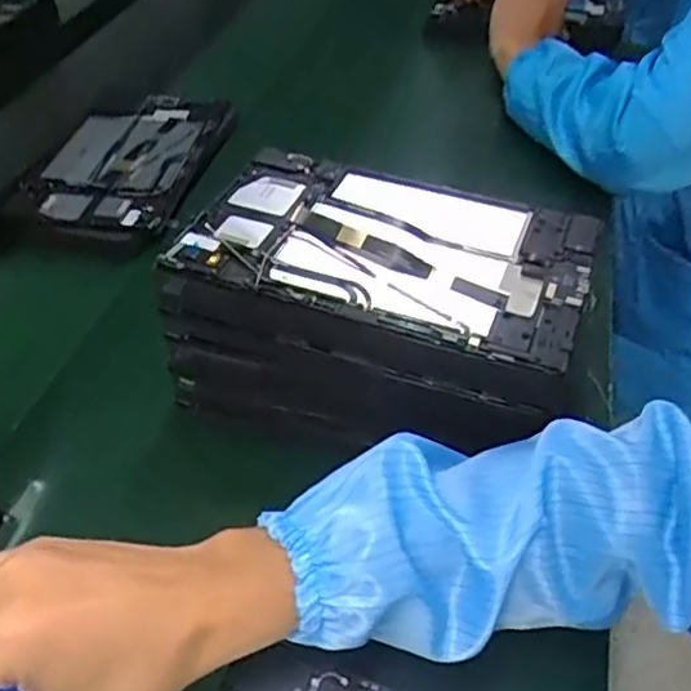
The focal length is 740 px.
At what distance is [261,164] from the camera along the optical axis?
52.6 centimetres

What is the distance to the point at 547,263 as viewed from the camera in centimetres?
43.9

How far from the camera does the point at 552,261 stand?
442mm

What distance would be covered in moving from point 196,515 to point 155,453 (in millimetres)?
50

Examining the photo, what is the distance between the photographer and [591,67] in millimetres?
679

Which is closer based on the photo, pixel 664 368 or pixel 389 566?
pixel 389 566

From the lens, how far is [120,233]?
63.9 centimetres

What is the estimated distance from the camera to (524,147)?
0.784m

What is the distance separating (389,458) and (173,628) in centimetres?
11.8

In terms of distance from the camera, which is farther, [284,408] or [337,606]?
[284,408]

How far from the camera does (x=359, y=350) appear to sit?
420 millimetres

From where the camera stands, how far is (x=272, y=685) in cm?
36.1

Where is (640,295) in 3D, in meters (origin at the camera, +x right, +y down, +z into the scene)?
(0.364, -0.061, 0.918)

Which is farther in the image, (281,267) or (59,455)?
(59,455)

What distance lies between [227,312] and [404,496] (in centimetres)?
16.1

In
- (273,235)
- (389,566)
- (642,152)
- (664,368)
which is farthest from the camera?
(664,368)

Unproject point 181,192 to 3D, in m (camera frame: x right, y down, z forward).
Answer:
(-0.151, -0.140, 0.681)

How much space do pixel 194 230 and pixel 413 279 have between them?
0.455 ft

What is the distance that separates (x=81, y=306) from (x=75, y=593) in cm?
38.4

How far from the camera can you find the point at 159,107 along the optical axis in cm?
81.4

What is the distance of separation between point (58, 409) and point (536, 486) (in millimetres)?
325

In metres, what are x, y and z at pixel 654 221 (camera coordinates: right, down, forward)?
(0.350, -0.141, 0.842)

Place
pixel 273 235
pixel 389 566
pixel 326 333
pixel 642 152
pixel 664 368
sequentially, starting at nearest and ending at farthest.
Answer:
1. pixel 389 566
2. pixel 326 333
3. pixel 273 235
4. pixel 642 152
5. pixel 664 368
